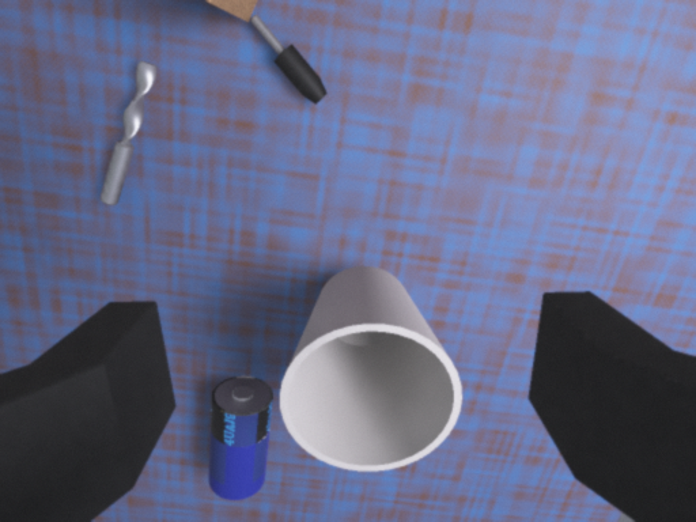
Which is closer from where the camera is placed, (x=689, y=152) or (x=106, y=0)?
(x=106, y=0)

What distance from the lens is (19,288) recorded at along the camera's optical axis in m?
0.246

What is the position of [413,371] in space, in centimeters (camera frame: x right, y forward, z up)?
(3.1, 22.1, -5.3)

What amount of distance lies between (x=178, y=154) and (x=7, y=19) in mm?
86

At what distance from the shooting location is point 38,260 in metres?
0.240

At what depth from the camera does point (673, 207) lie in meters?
0.231

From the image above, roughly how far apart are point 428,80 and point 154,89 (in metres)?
0.124

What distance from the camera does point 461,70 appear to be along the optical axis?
0.677 feet

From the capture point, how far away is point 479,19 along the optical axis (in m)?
0.199

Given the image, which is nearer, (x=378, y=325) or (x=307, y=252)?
(x=378, y=325)

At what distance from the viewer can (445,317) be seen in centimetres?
25.4

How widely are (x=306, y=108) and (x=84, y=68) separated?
0.099m

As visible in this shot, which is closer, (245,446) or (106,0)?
(106,0)

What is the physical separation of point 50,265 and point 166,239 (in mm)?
64

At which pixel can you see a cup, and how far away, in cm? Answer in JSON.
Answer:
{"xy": [369, 377], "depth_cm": 23.6}

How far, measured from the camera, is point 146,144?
218 mm

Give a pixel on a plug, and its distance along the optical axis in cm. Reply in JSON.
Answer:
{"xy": [292, 65], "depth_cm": 19.5}

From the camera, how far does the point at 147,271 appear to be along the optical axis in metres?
0.242

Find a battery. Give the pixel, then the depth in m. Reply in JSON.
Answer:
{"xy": [239, 437], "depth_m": 0.243}

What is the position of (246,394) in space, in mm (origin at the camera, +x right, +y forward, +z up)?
(-55, 251, -73)
